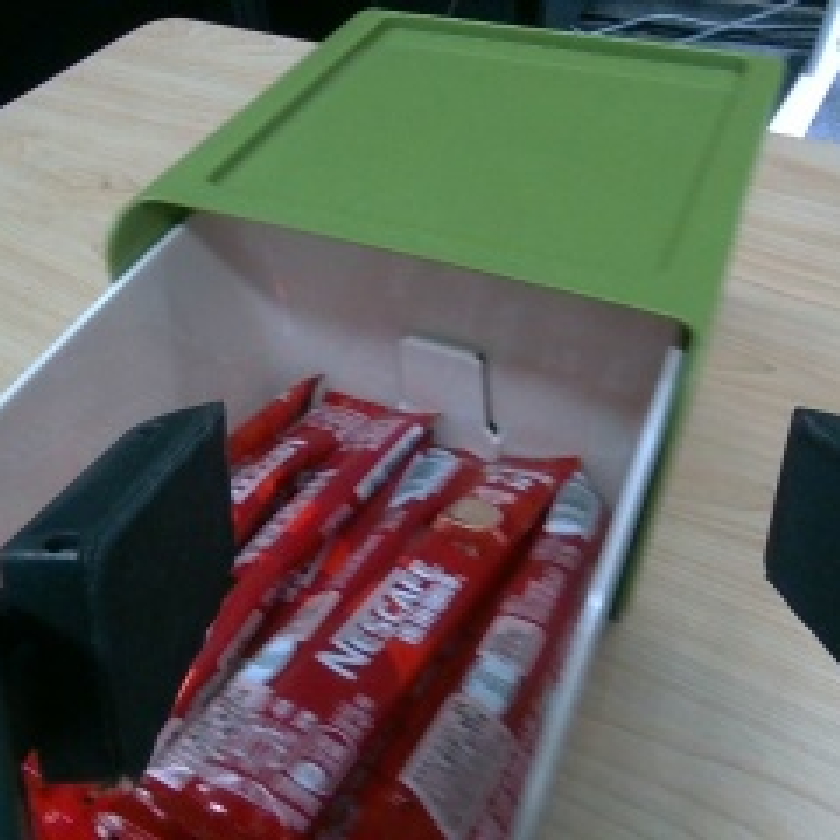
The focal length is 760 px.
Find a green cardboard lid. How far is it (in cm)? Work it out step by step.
Location: (533, 155)
Edges: (209, 137), (745, 192)
Size in pixels = √((745 − 209)² + (192 − 137)²) = 539 px
Physical size ≈ 13.7 cm
Depth = focal length × physical size / size in pixels = 760 × 13.7 / 539 = 19.3 cm
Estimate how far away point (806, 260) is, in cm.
35.2
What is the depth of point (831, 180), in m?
0.393
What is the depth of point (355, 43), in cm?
24.2
